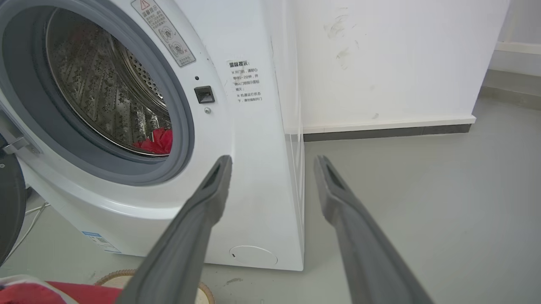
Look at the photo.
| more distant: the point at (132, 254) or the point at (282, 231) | The point at (132, 254). |
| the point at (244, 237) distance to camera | 44 centimetres. |
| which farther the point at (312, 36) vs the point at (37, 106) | The point at (312, 36). |
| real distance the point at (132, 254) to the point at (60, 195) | 26 centimetres. |
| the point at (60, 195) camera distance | 45 centimetres. |
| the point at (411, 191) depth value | 66 centimetres. |
